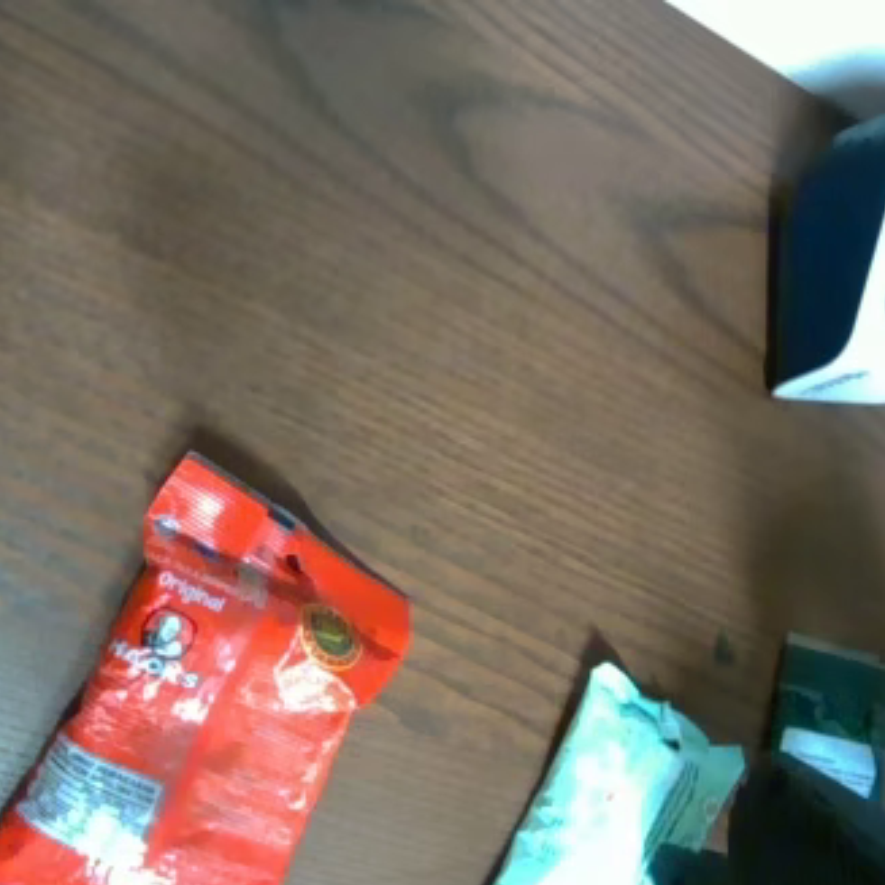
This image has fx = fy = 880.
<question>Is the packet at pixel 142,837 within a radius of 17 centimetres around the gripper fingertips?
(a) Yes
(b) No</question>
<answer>b</answer>
